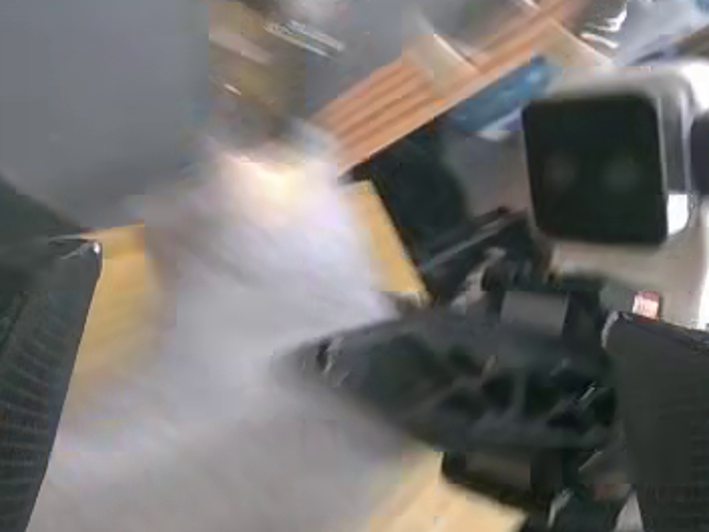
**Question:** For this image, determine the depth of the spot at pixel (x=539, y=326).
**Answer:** 17.3 cm

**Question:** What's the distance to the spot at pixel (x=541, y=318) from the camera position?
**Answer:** 17.5 cm

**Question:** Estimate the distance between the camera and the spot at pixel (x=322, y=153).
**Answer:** 17.9 cm

